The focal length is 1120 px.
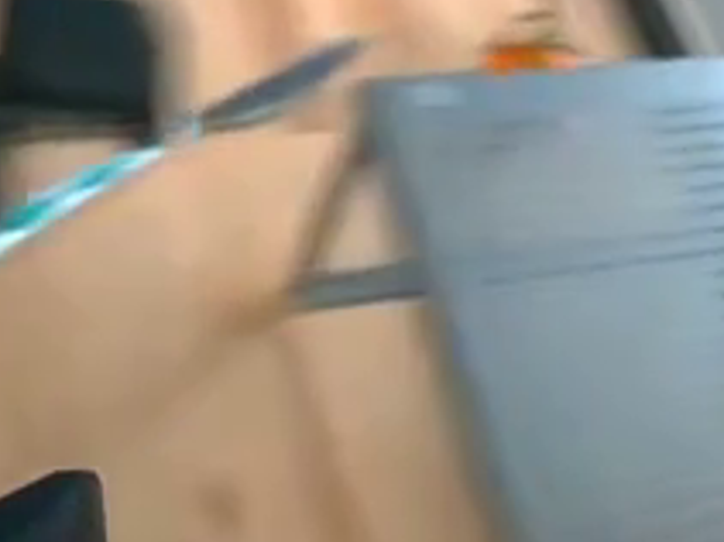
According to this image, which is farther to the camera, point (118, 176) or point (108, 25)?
point (118, 176)

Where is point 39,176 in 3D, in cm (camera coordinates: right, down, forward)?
(-13.2, -3.8, 47.3)

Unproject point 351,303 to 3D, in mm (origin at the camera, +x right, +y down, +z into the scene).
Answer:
(-4, 14, 479)

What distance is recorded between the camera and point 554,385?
0.323m

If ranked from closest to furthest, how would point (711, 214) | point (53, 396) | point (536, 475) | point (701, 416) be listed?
1. point (536, 475)
2. point (701, 416)
3. point (711, 214)
4. point (53, 396)

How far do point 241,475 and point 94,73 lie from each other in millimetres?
232

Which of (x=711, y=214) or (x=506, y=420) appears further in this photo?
(x=711, y=214)

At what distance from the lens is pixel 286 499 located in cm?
42.9

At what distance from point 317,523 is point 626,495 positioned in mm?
152

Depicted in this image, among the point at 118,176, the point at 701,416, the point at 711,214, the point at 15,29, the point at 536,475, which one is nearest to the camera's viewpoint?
the point at 15,29

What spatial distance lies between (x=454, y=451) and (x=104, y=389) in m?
0.141

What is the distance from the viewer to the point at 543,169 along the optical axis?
36.3 centimetres

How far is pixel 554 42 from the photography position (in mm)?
572

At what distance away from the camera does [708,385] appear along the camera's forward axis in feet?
1.102

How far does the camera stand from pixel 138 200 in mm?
481

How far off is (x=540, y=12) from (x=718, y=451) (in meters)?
0.332

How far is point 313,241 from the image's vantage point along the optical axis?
1.592ft

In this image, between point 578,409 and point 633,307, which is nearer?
point 578,409

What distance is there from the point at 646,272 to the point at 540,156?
5.1 centimetres

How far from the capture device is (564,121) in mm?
375

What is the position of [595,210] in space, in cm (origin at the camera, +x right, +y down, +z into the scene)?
(7.6, -1.9, 36.0)

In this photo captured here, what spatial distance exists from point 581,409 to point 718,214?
0.096 m

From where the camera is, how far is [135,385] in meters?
0.438
